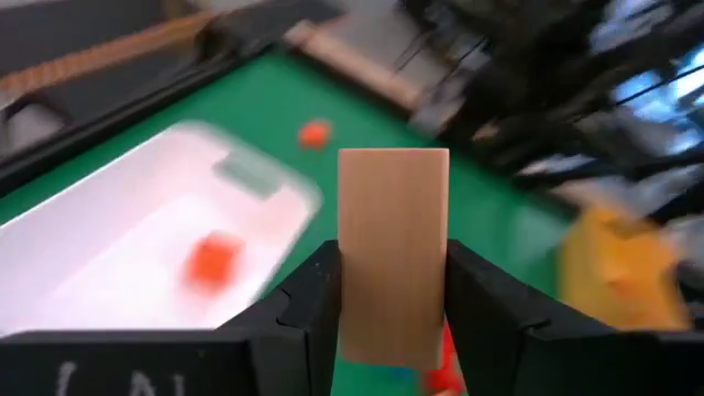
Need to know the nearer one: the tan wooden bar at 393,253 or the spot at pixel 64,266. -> The tan wooden bar at 393,253
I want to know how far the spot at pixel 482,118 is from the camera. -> 59.4 cm
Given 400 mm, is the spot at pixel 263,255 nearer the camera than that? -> Yep
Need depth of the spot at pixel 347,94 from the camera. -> 59.5 cm
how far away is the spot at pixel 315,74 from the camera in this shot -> 59.6 cm
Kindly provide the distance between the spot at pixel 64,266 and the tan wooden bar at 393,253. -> 25.8 cm
